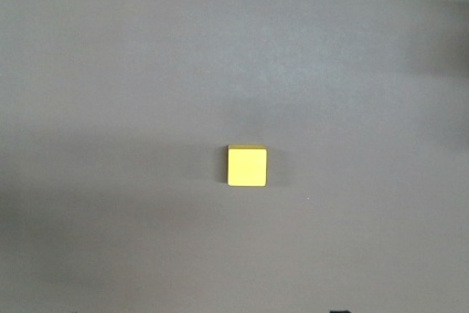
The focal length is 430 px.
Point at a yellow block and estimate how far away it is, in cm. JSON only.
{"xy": [246, 166], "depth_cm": 56.8}
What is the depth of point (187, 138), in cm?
59.9
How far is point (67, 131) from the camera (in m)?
0.592
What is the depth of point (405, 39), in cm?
58.4
